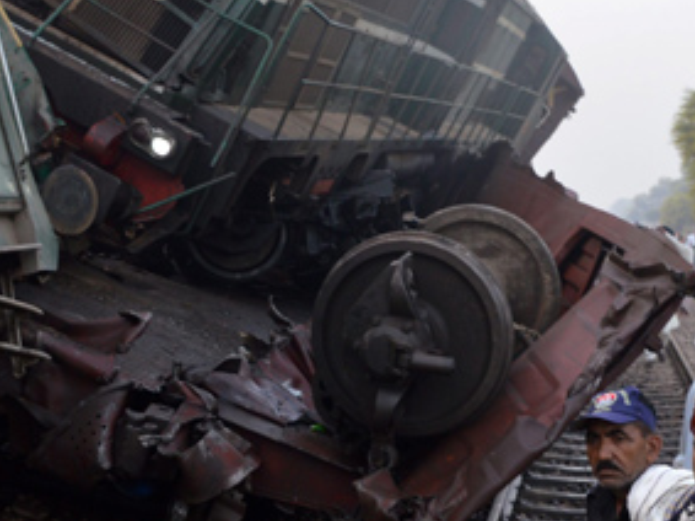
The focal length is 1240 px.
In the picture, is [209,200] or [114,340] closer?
[114,340]

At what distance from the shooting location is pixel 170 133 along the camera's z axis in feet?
29.2

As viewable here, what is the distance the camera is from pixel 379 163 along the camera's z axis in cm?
1262

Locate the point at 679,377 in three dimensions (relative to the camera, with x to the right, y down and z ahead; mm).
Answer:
(4359, 1532, 16074)

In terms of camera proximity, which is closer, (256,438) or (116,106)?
(256,438)

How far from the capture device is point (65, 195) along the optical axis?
834cm

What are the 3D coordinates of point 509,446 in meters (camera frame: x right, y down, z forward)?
(0.88, 1.01, 6.65)

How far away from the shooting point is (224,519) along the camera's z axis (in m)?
6.72

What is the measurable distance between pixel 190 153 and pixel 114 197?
740mm

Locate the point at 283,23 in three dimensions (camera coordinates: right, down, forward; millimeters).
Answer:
(-492, -1834, 9876)

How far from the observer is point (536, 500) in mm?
8903

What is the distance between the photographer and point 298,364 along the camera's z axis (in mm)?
8033

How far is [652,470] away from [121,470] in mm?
3924

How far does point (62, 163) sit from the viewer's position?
903 cm

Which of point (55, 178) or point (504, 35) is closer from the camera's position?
point (55, 178)

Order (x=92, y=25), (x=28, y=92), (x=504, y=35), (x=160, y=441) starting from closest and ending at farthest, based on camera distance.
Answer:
(x=160, y=441) < (x=28, y=92) < (x=92, y=25) < (x=504, y=35)

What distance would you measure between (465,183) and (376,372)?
8.85m

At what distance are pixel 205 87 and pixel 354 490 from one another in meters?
3.96

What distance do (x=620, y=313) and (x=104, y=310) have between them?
3411 mm

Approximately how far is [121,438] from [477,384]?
1.93 meters

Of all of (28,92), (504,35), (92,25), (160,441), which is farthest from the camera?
(504,35)

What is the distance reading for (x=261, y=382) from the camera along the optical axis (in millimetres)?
7485

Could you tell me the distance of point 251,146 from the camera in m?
9.65
